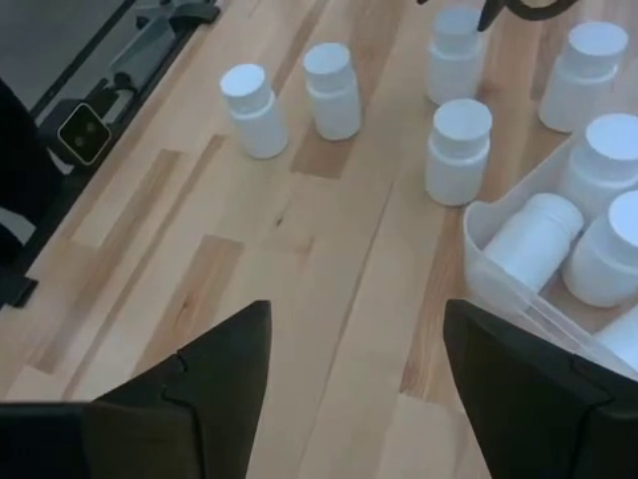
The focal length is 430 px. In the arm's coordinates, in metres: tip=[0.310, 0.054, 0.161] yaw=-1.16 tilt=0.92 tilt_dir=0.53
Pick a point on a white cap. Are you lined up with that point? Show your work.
White cap: pixel (246, 91)
Going straight down, the gripper lands at: (379, 426)
Offset right in the image ≈ -0.082 m
Offset up in the image ≈ 0.221 m
Image right, in the arm's axes = (cos(yaw), sin(yaw)) = (cos(-1.16), sin(-1.16)) = (0.399, -0.917)
Image up, in the arm's axes = (-sin(yaw), cos(yaw)) = (0.917, 0.399)
Move = offset right * image right + offset up * image up = -0.082 * (0.399, -0.917) + 0.221 * (0.917, 0.399) = (0.170, 0.163) m
Goal = tip + move = (0.310, 0.054) + (0.170, 0.163) = (0.480, 0.217) m
Length of the move = sqrt(0.170^2 + 0.163^2) = 0.236 m
Lined up (within 0.02 m)? 0.236 >= 0.02, so no
